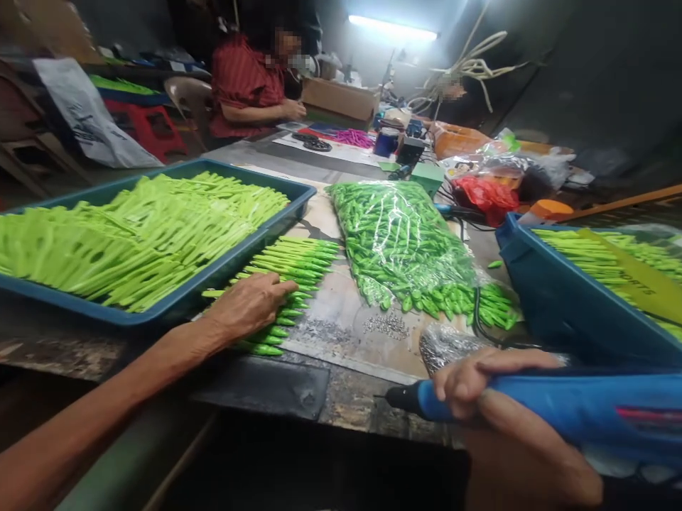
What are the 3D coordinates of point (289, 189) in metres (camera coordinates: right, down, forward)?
(-0.114, -0.197, 0.504)

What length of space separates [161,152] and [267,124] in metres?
1.183

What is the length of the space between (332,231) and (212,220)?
0.228 metres

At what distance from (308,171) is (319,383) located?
0.754m

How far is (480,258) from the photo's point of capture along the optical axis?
0.505 metres

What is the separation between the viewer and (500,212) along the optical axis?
740 millimetres

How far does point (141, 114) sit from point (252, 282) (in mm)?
2141

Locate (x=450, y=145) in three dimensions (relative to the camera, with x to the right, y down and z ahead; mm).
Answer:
(730, -979, 1471)

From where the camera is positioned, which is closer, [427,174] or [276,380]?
[276,380]

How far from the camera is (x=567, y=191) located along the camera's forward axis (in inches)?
77.31

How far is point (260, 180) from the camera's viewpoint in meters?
0.520

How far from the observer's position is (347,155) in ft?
3.096

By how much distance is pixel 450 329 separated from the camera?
1.010 ft

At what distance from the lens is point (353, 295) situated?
1.193 feet

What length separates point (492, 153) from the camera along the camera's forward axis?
0.840 meters

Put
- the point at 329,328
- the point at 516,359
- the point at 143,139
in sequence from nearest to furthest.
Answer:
1. the point at 516,359
2. the point at 329,328
3. the point at 143,139

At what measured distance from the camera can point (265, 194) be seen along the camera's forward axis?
1.569 feet

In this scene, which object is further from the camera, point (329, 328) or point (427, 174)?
point (427, 174)

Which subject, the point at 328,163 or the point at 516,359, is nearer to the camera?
the point at 516,359

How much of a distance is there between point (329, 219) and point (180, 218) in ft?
0.935

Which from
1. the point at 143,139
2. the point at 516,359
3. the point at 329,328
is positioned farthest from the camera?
the point at 143,139

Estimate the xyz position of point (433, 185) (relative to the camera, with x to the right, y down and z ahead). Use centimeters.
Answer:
(26.1, -26.1, 62.4)

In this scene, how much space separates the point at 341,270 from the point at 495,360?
0.291 metres
